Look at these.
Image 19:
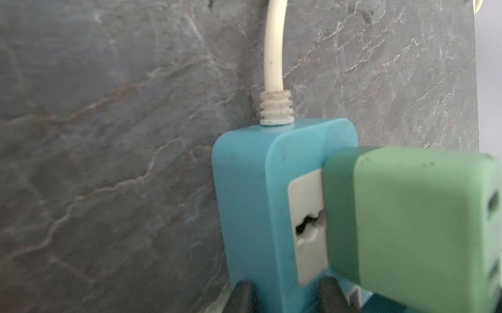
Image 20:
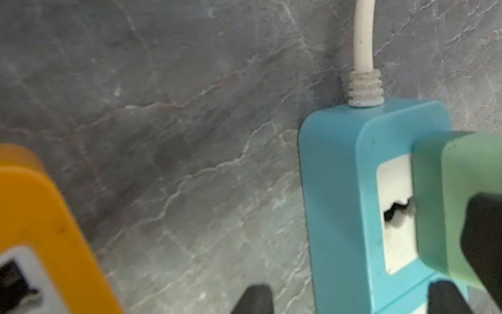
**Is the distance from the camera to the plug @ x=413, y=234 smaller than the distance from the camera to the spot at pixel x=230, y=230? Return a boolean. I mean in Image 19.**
true

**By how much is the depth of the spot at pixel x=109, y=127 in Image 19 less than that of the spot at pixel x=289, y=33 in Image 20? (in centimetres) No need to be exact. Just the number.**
6

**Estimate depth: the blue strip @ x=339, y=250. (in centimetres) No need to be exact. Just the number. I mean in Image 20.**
15

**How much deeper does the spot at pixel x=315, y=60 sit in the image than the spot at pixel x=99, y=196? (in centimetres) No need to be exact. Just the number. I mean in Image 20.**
3

